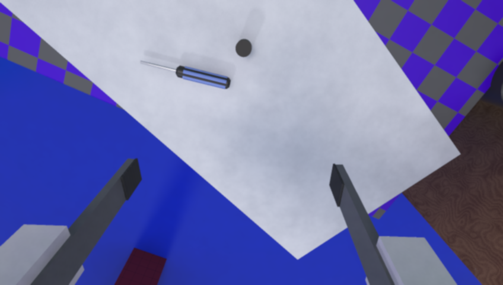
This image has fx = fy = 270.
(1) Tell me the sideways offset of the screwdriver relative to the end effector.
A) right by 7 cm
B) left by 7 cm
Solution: B
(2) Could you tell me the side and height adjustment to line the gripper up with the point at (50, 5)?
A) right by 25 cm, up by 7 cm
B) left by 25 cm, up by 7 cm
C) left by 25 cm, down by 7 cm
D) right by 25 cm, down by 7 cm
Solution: B
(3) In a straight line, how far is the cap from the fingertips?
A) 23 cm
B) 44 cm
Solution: A
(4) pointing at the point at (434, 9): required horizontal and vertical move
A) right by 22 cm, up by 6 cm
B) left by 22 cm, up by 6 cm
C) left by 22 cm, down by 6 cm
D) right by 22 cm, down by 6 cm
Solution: A
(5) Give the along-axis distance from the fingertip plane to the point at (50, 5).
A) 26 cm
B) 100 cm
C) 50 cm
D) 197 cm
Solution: A
